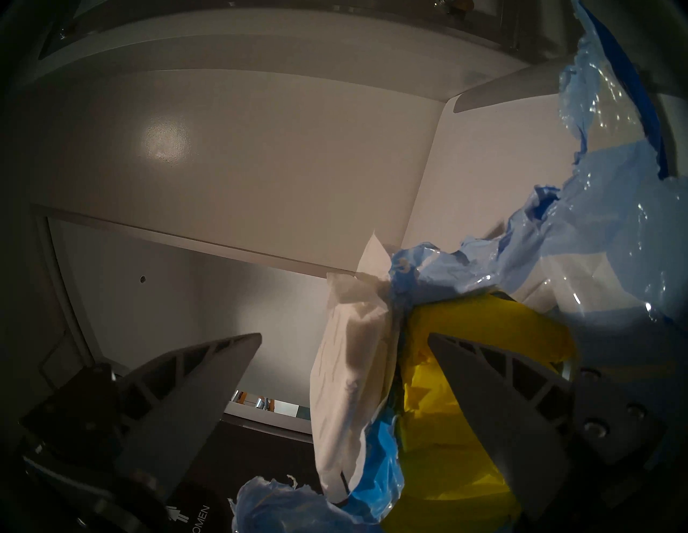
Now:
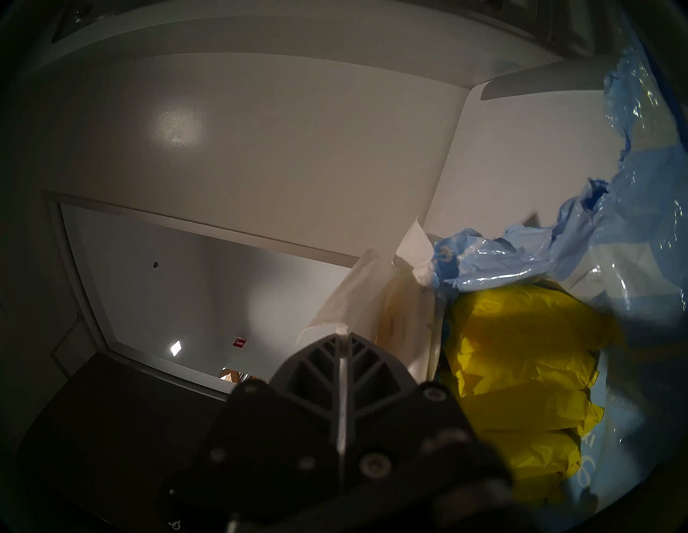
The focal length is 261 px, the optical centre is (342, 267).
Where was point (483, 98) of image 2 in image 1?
[456, 111]
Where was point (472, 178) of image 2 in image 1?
[446, 189]
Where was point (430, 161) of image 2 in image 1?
[409, 173]
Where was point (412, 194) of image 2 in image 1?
[392, 206]
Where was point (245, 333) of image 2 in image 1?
hidden
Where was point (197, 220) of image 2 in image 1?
[182, 234]
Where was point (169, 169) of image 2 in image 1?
[154, 184]
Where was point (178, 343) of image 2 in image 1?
hidden
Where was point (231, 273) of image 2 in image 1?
[219, 287]
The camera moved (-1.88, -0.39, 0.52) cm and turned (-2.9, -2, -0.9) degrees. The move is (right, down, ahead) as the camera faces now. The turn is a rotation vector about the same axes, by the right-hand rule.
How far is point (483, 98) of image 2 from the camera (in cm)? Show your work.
In image 1: (456, 111)
Lens distortion: too large to triangulate
Depth ≈ 38.2 cm
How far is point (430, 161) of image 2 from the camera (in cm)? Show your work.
In image 1: (409, 173)
Lens distortion: small
Without the rotation = (409, 173) rotated by (2.9, 2, 0.9) degrees = (422, 158)
Shift in x = 422 − 430 = -8 px, too small to triangulate
Depth ≈ 55.9 cm
